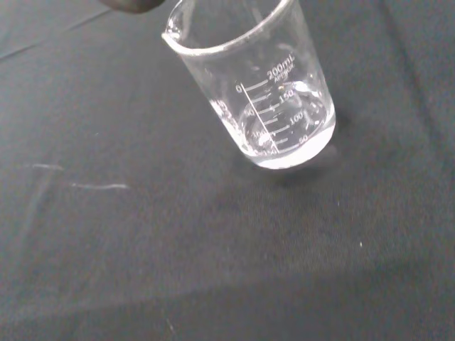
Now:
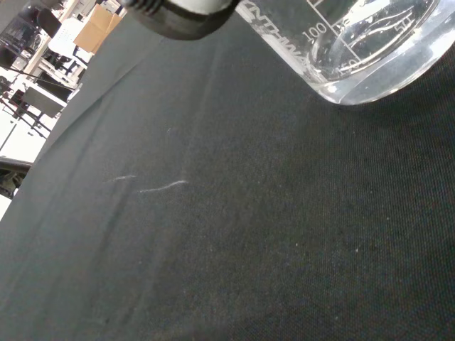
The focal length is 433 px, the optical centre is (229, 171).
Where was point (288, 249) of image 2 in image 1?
[222, 251]
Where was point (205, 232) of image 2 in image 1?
[153, 231]
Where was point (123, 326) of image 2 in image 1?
[80, 293]
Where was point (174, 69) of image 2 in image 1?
[92, 72]
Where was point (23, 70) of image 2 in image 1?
out of view
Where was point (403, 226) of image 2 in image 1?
[291, 247]
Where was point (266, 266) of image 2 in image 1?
[207, 260]
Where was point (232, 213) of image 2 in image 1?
[176, 221]
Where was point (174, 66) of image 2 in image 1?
[91, 68]
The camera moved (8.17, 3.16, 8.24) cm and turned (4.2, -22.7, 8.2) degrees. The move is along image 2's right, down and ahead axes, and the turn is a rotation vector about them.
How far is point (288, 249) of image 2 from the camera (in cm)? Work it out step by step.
Match in image 1: (222, 251)
Lens distortion: small
With the camera's turn undone = (222, 251) rotated by (-4.2, 22.7, -8.2) degrees = (419, 280)
Disparity in x = 419 − 288 = 131 px
Pixels from centre = 419 − 229 = 190 px
Depth = (focal length × move right − pixels from centre × move ahead) / disparity = (433 × 8.17 − 190 × 8.24) / 131 = (3537.61 − 1565.6) / 131 = 1972.01 / 131 = 15.1 cm
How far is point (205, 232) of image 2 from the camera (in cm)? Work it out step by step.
Match in image 1: (153, 231)
Lens distortion: small
With the camera's turn undone = (153, 231) rotated by (-4.2, 22.7, -8.2) degrees = (339, 263)
Disparity in x = 339 − 205 = 134 px
Pixels from centre = 339 − 229 = 110 px
Depth = (focal length × move right − pixels from centre × move ahead) / disparity = (433 × 8.17 − 110 × 8.24) / 134 = (3537.61 − 906.4) / 134 = 2631.21 / 134 = 19.6 cm
